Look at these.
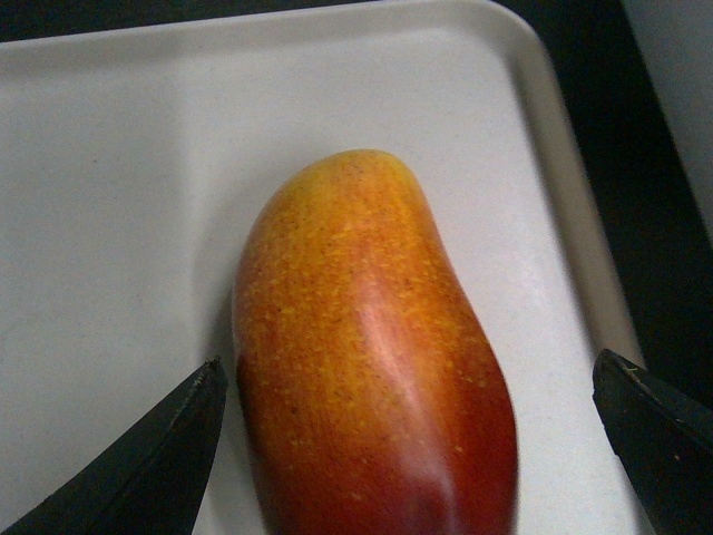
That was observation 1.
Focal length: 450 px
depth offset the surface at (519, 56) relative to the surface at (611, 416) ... 71 mm
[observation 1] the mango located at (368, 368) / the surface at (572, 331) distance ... 89 mm
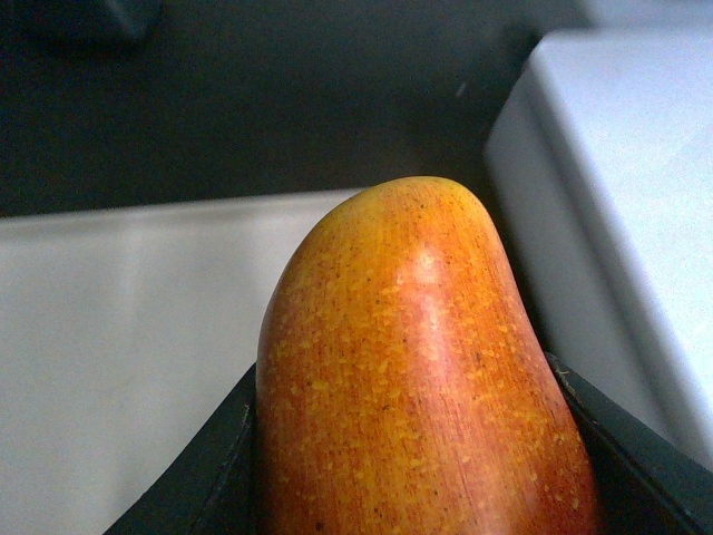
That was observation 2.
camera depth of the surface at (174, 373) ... 227 mm
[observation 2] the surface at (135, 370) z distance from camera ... 226 mm
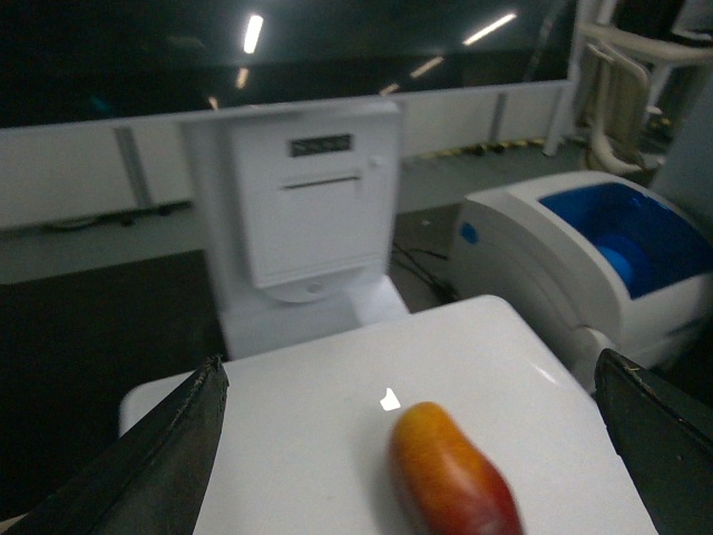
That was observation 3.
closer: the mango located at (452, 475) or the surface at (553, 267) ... the mango located at (452, 475)
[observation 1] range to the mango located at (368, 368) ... 85 mm
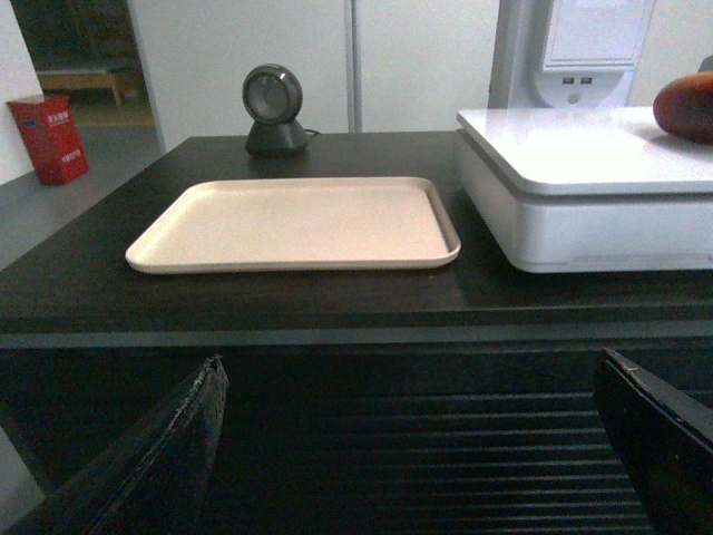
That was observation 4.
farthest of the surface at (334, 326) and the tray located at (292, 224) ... the tray located at (292, 224)
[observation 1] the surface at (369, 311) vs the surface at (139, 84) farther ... the surface at (139, 84)
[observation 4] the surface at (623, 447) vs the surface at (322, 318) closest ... the surface at (623, 447)
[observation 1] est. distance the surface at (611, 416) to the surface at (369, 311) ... 55 mm
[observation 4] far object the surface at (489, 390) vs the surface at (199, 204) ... the surface at (199, 204)
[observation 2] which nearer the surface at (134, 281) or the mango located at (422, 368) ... the mango located at (422, 368)
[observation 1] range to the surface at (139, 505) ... 69 mm
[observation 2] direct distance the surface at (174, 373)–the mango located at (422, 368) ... 196 mm
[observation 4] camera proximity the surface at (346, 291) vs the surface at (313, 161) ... the surface at (346, 291)
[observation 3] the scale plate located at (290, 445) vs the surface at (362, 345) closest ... the scale plate located at (290, 445)
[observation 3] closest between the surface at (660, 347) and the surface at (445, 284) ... the surface at (660, 347)
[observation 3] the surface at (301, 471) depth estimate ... 302 mm
